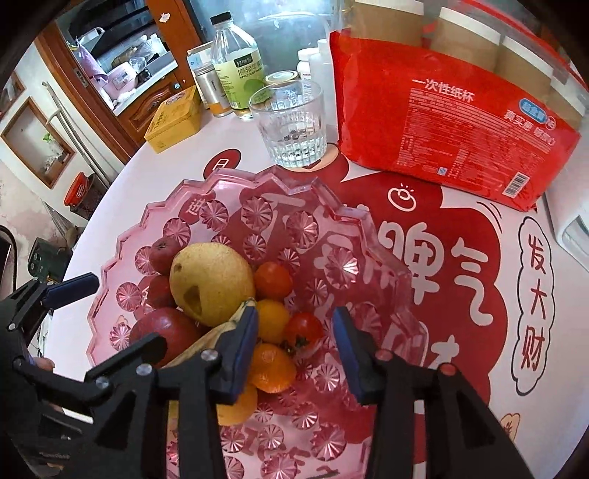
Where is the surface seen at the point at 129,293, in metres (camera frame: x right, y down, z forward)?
(-0.167, 0.040, 0.178)

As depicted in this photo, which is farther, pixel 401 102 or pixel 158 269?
pixel 158 269

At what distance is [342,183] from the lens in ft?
0.784

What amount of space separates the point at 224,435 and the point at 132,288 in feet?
0.553

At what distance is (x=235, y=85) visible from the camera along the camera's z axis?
264mm

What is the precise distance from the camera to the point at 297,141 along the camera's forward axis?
9.10 inches

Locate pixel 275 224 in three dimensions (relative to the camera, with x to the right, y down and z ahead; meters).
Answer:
(-0.016, -0.024, 0.184)

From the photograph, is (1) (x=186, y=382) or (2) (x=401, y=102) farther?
(2) (x=401, y=102)

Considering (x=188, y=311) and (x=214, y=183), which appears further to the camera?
(x=214, y=183)

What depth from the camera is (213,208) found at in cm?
19.1

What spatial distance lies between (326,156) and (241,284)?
0.630ft

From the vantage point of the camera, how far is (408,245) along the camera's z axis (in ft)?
0.647

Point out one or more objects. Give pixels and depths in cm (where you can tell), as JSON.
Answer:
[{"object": "pink glass fruit bowl", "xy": [353, 221]}, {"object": "red apple", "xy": [162, 328], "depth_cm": 13.6}, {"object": "ribbed drinking glass", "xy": [291, 125]}, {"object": "yellow pear", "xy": [210, 280], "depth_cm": 14.7}]

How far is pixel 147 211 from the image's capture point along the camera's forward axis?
0.594 feet

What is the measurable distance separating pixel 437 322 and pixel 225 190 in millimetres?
221

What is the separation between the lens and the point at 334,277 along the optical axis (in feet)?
0.529

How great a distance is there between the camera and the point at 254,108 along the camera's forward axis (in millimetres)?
195

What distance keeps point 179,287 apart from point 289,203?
107mm
